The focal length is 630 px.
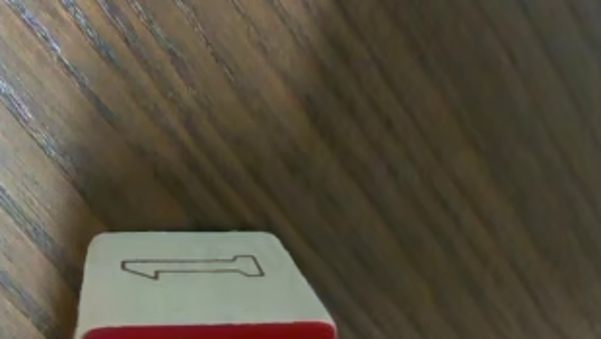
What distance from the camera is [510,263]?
0.123 meters

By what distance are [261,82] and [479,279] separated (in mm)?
55

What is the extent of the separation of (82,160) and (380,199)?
0.163 ft

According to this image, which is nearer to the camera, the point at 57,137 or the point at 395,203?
the point at 57,137

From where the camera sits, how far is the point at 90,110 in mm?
90

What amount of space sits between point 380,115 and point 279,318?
0.044 m

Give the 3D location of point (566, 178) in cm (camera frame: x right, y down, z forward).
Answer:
(4.7, 0.1, 12.2)

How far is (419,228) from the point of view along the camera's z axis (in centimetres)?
11.4

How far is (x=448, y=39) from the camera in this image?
107mm

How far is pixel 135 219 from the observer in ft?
0.315

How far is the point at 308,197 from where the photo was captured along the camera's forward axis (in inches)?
4.15

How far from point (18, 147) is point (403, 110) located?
0.061 metres

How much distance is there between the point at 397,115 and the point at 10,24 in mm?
62

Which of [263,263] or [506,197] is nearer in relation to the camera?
[263,263]

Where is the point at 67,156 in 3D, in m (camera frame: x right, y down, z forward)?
(-0.035, -0.002, 0.090)

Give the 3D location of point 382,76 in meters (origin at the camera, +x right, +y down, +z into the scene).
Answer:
(0.013, -0.015, 0.105)

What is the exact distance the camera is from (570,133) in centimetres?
12.0

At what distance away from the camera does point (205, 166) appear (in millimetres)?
98

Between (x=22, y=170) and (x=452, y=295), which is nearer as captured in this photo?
(x=22, y=170)

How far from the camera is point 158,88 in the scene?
93 millimetres
